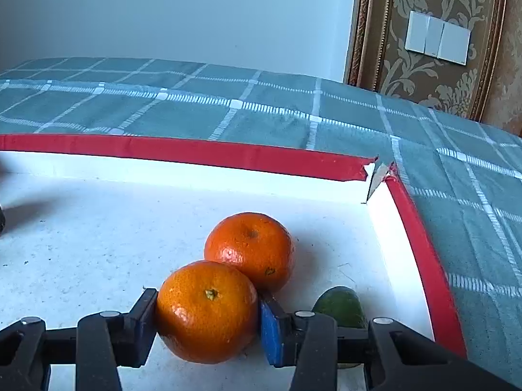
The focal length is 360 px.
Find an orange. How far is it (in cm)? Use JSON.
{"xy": [206, 316], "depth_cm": 11.7}
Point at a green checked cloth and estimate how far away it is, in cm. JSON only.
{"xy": [507, 213], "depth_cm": 25.0}
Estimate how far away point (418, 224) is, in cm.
17.9
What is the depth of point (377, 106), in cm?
43.3
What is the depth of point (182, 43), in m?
0.727
